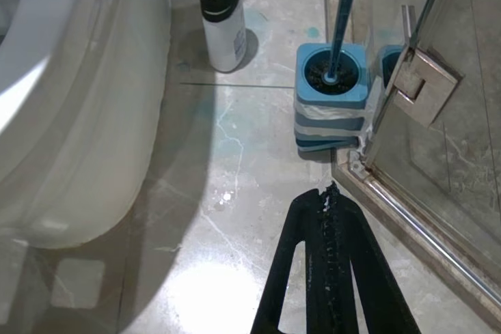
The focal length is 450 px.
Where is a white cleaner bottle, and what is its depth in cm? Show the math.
Location: (222, 25)
Edges: (203, 27), (244, 23)
Span in the image = √((244 − 203)² + (27 − 23)²) = 41 px
True span ≈ 6.9 cm
Depth = focal length × true span / span in the image = 450 × 6.9 / 41 = 75.7 cm
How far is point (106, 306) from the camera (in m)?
0.66
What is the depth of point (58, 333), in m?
0.65
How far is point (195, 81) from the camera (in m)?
0.80
